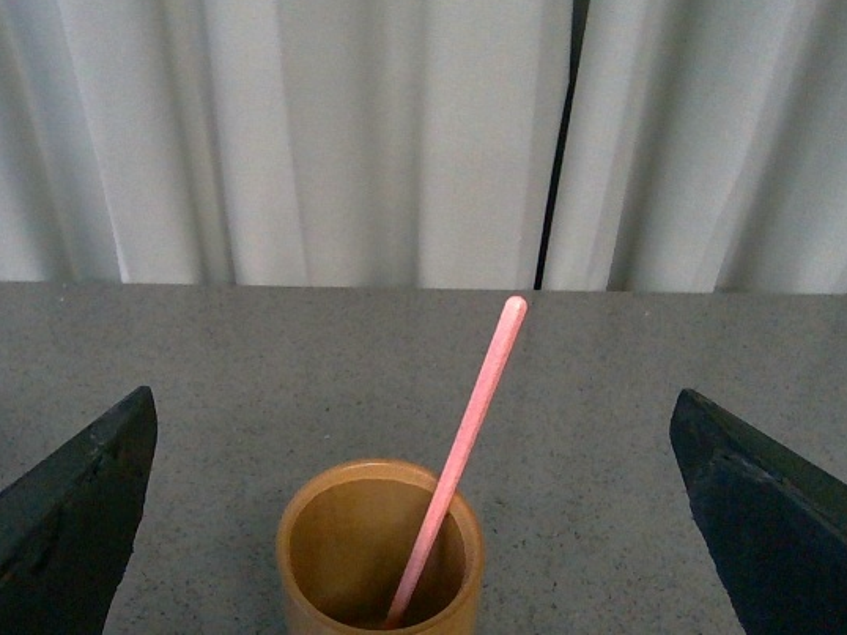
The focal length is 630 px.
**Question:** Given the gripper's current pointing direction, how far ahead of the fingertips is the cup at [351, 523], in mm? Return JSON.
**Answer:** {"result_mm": 117}

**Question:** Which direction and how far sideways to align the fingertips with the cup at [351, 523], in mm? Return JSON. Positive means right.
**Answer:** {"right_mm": -7}

